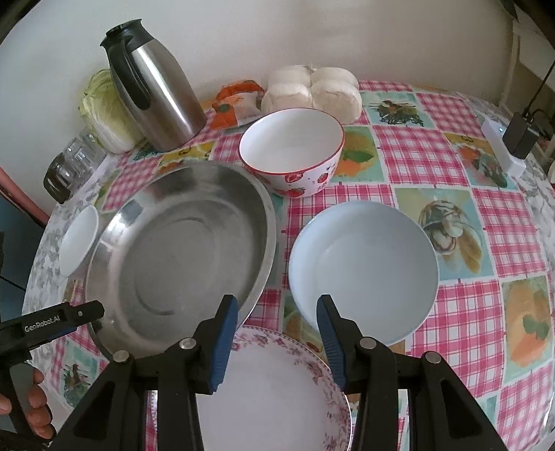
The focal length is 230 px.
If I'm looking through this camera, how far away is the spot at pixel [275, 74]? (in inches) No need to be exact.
approx. 12 inches
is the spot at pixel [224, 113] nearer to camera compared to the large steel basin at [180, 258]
no
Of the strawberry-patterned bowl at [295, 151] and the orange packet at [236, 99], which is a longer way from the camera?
the orange packet
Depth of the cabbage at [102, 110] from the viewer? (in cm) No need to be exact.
approx. 31 centimetres
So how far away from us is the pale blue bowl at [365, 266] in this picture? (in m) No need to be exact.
approx. 0.18 metres
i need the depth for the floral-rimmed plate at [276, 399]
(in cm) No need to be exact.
approx. 15 centimetres
